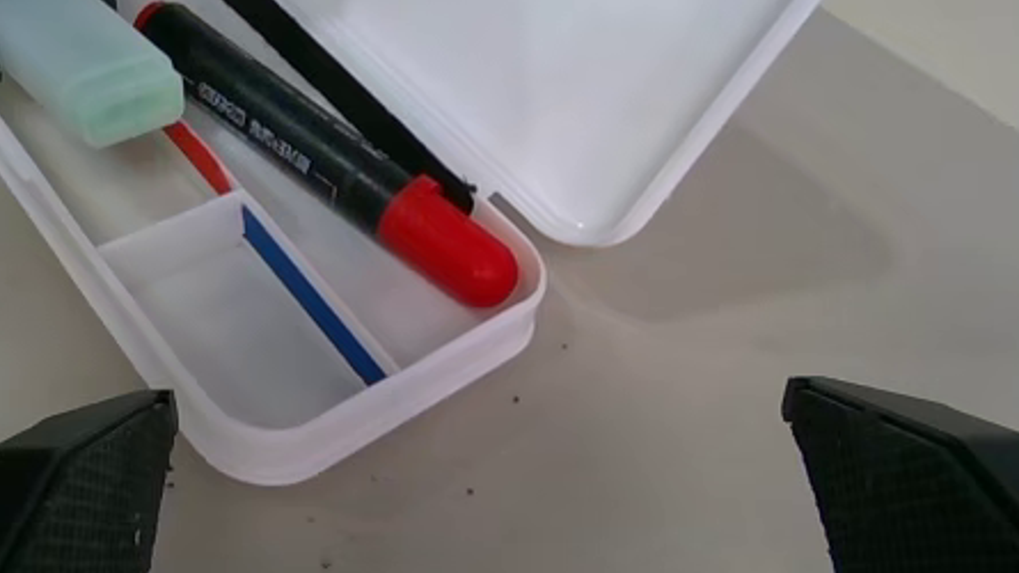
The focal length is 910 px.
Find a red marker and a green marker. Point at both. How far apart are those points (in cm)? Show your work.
Red marker: pixel (358, 179), depth: about 20.9 cm
Green marker: pixel (62, 42), depth: about 20.3 cm
Offset across the image: about 7.3 cm
Depth offset = 20.9 - 20.3 = 0.6 cm
Distance = sqrt(offset across the image^2 + depth offset^2) = sqrt(7.3^2 + 0.6^2) = 7.3 cm
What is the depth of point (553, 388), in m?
0.201
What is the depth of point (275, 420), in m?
0.189
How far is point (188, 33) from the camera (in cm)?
22.5
